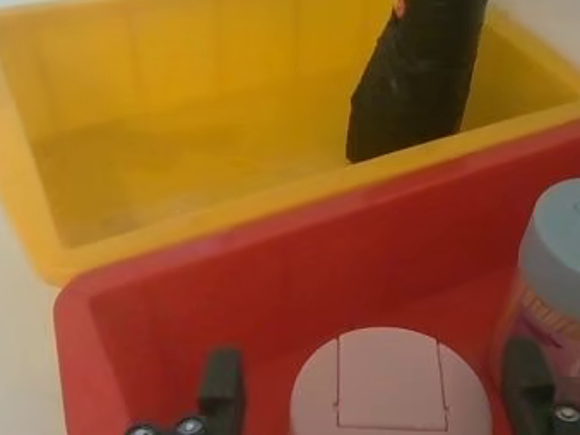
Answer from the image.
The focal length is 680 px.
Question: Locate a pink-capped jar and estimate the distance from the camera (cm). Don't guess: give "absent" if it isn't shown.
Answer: (390, 413), 15.6cm

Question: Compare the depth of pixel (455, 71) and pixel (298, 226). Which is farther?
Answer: Pixel (455, 71) is the farther one.

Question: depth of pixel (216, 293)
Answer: Roughly 22.2cm from the viewpoint.

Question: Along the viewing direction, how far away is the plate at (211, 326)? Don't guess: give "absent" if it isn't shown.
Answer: absent

